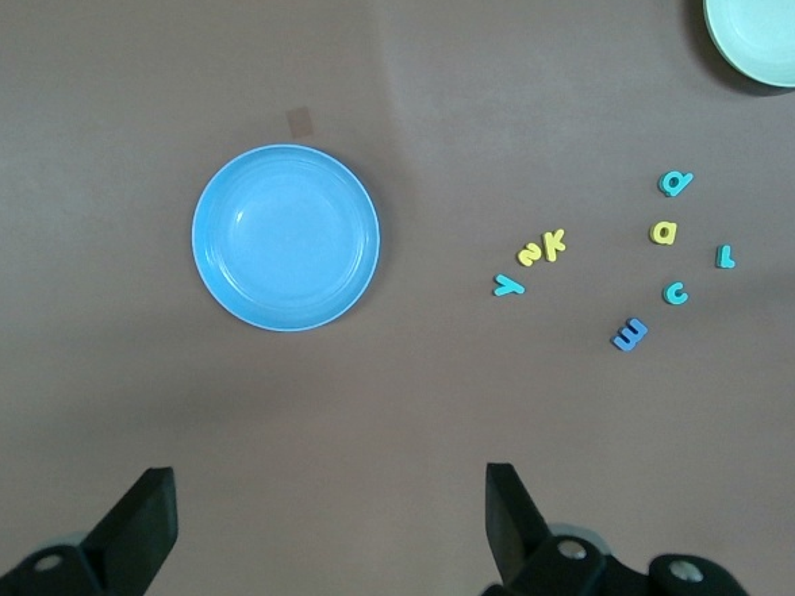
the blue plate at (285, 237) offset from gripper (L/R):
Left: 7.8cm
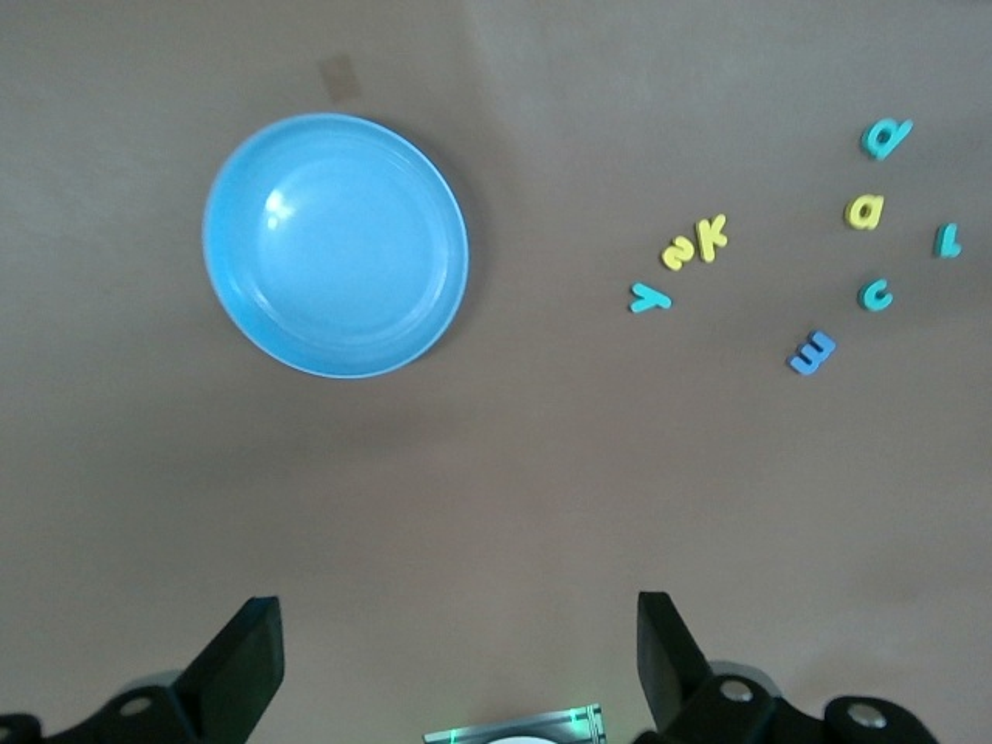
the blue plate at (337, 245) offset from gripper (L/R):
Left: 11.9cm
